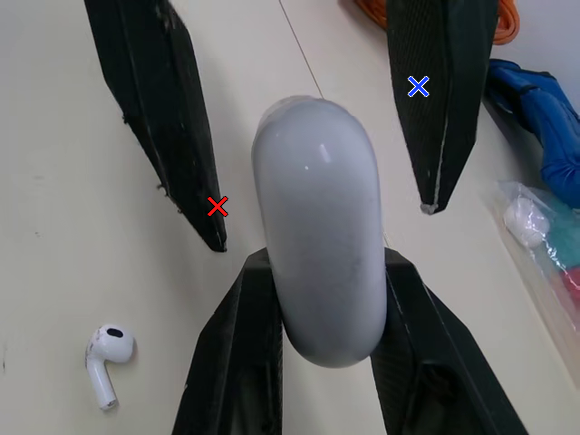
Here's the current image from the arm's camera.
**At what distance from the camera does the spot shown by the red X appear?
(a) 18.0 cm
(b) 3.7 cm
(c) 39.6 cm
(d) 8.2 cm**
d

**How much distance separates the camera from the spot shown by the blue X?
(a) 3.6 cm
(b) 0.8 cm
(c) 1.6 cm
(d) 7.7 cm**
d

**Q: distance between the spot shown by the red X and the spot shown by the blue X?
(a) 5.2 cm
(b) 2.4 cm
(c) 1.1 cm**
a

